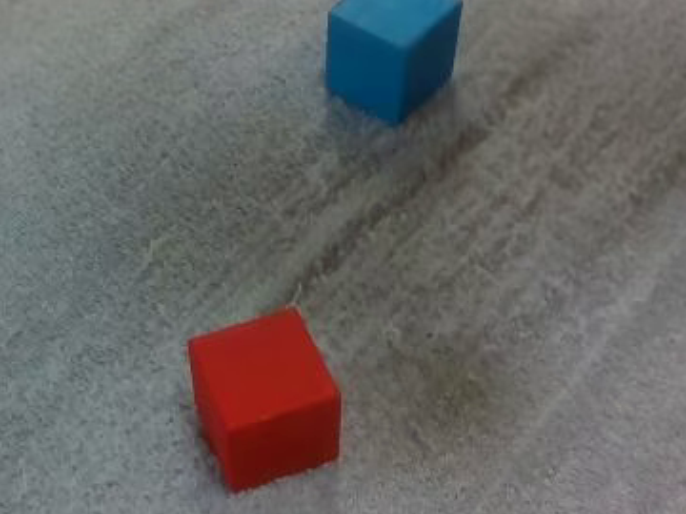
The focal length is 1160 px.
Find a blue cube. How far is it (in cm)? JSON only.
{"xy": [393, 42], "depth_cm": 43.5}
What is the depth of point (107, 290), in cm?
41.8
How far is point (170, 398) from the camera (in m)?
0.390
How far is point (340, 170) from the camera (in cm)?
44.7
